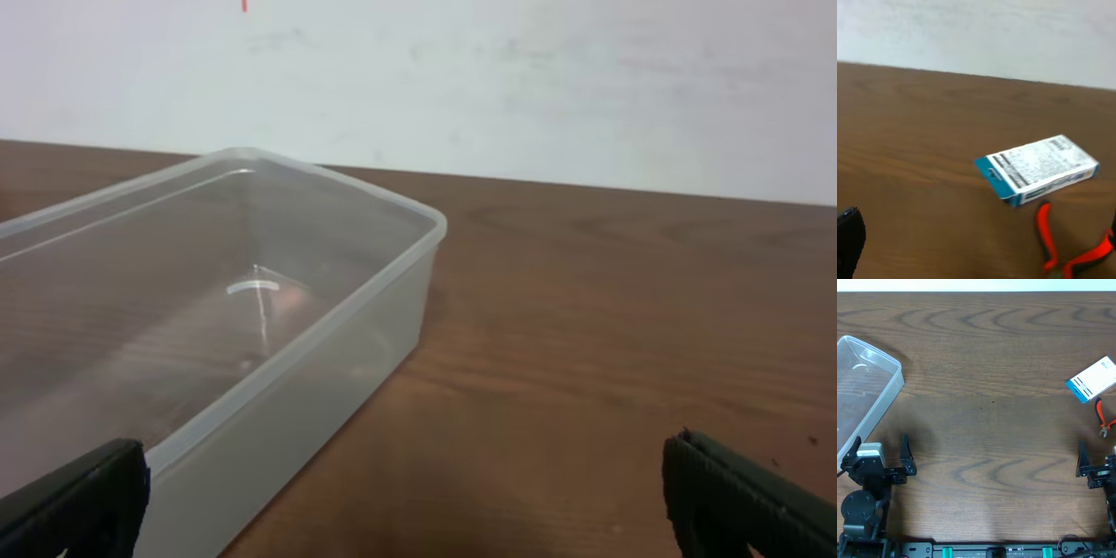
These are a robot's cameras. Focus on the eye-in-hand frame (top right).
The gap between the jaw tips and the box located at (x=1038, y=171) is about 24.4 centimeters.
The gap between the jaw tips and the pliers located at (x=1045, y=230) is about 20.4 centimeters.
